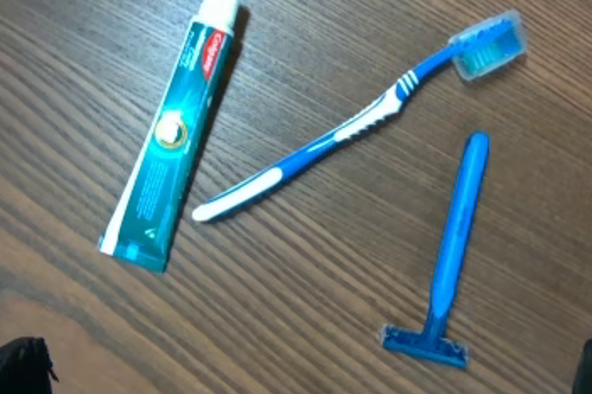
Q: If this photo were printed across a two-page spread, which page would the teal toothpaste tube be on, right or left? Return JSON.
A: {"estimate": "left"}
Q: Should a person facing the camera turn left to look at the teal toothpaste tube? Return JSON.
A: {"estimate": "no"}
